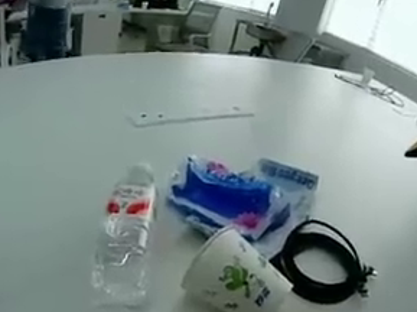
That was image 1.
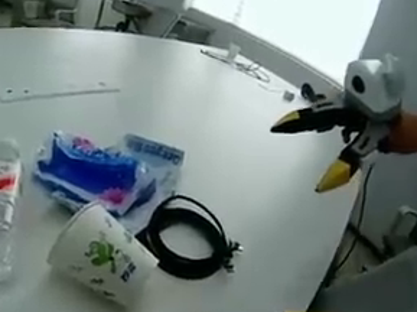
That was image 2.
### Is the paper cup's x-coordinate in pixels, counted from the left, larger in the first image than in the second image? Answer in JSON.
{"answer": "yes"}

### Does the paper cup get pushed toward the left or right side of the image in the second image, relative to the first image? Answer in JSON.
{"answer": "left"}

